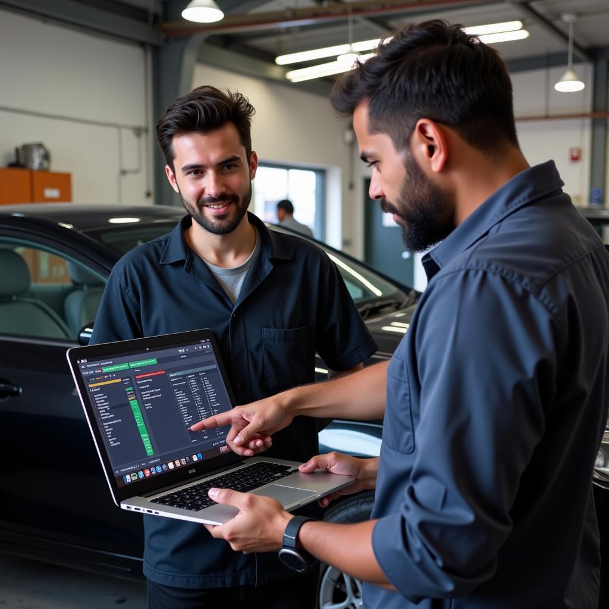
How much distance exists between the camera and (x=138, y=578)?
8.12ft

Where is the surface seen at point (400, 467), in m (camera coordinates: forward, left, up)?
(1.01, -0.13, -0.22)

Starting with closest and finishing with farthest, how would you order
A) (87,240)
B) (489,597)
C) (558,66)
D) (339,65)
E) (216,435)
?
(489,597) < (216,435) < (87,240) < (339,65) < (558,66)

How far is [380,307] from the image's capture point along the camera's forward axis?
9.87ft

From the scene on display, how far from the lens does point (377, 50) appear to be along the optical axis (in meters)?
1.08

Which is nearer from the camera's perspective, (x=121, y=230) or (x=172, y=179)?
(x=172, y=179)

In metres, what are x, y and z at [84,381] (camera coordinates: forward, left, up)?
(1.40, 0.41, -0.14)

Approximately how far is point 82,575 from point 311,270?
197 cm

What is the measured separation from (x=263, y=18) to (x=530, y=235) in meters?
8.30

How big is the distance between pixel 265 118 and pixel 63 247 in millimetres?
9488

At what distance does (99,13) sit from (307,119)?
4898mm

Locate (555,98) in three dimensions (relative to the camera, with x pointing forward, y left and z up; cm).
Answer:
(1241, -414, 340)

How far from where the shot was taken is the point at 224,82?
35.7ft

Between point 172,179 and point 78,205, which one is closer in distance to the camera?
point 172,179

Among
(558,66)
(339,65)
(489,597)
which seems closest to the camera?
(489,597)

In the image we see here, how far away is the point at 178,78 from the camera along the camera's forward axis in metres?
9.30

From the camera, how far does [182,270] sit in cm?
164

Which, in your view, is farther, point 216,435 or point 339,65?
point 339,65

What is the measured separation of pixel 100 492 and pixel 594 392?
187 centimetres

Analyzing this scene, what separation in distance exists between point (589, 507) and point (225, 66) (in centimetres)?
1036

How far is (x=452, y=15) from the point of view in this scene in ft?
32.1

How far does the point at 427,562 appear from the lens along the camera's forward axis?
86cm

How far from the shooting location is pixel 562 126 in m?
12.4
